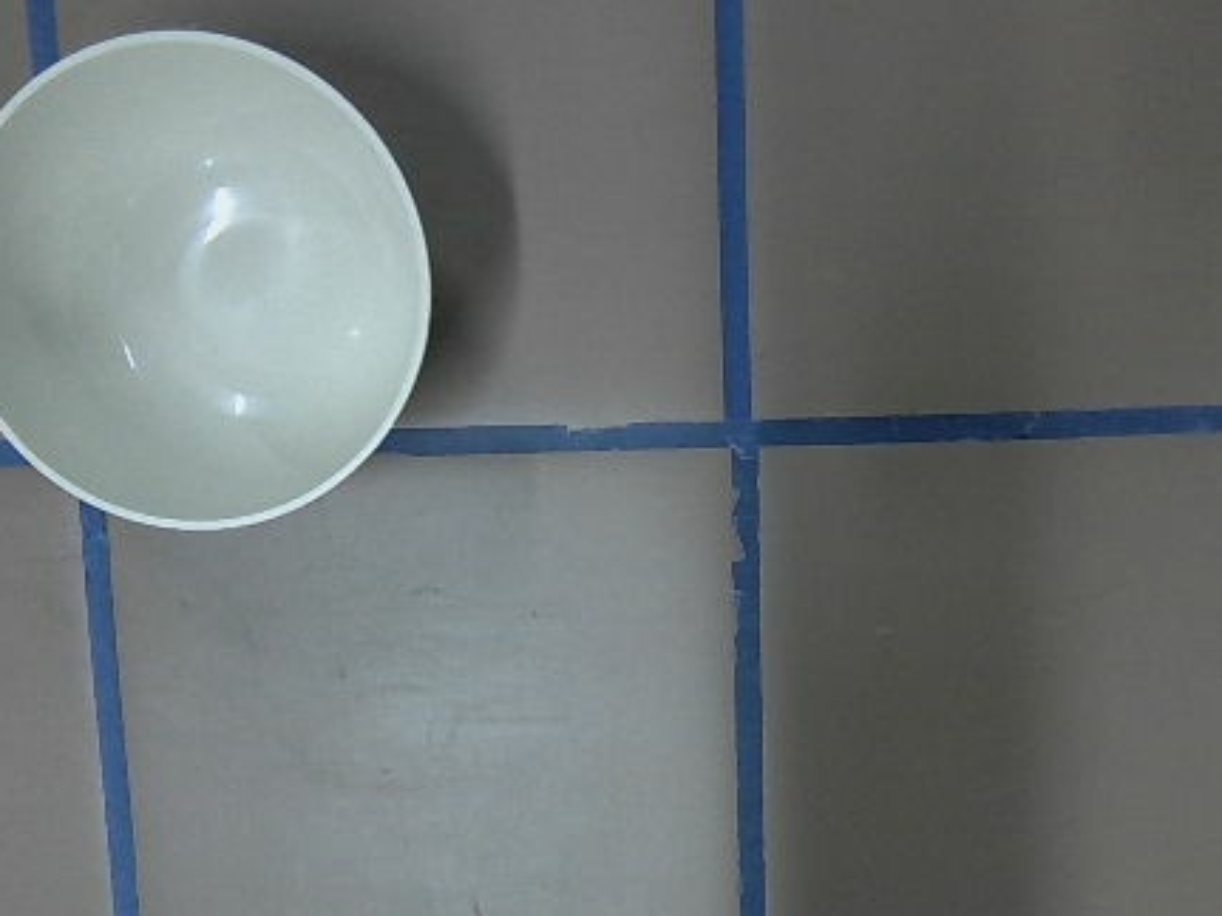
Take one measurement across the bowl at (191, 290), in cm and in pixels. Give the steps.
Actual size ≈ 15.1 cm
Opposite edges: (187, 32), (187, 528)
Size in pixels = 528 − 32 = 496 px
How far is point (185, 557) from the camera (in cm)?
48.8
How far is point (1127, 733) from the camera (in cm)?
49.0
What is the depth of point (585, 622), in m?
0.49
